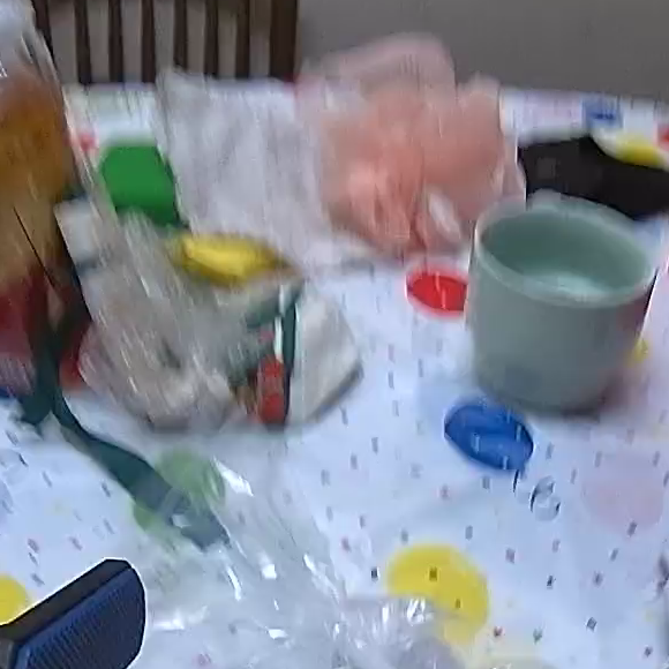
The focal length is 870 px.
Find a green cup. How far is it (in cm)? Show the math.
Position in the image: (531, 339)
Opposite edges: (469, 290), (644, 319)
Apparent size = √((644 - 469)² + (319 - 290)²) = 177 px
Physical size ≈ 8.2 cm
Depth = focal length × physical size / apparent size = 870 × 8.2 / 177 = 40.3 cm
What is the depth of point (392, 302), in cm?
48.6
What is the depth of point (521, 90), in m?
1.494
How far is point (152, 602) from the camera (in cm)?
31.7
